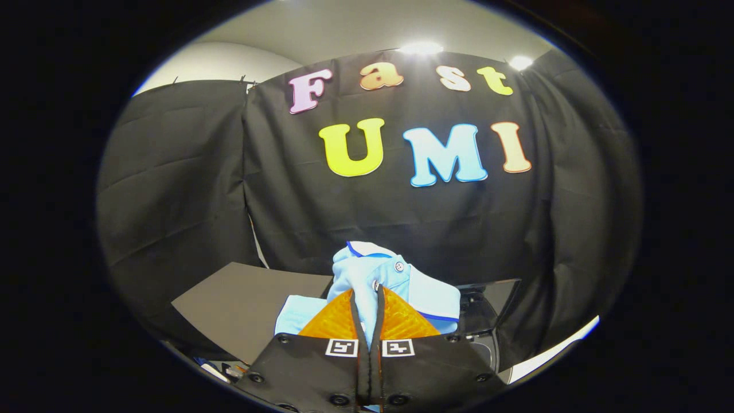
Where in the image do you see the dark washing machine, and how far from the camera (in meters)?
(487, 310), 0.273 meters

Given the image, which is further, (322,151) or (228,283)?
(322,151)

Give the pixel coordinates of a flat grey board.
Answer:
(241, 307)

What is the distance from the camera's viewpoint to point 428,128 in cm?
74.9

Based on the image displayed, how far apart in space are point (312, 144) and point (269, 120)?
32.1 cm

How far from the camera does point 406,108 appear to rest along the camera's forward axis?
75.1cm

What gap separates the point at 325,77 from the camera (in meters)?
0.75

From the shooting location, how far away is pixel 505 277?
809 millimetres

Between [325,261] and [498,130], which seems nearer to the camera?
[498,130]

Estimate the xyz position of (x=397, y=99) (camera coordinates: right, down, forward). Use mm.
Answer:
(128, -647, 751)

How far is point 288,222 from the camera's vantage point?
3.002 feet

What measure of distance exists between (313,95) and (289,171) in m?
0.51

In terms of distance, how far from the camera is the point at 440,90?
69.2 cm

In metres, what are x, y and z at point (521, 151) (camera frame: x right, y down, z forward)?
(0.751, -0.364, 0.661)

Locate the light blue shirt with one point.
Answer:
(375, 275)

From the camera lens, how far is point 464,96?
674mm

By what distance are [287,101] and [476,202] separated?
1.16 m

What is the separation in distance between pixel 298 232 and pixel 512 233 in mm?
1121

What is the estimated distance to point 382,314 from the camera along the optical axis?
9.8 cm

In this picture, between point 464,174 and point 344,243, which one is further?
point 344,243
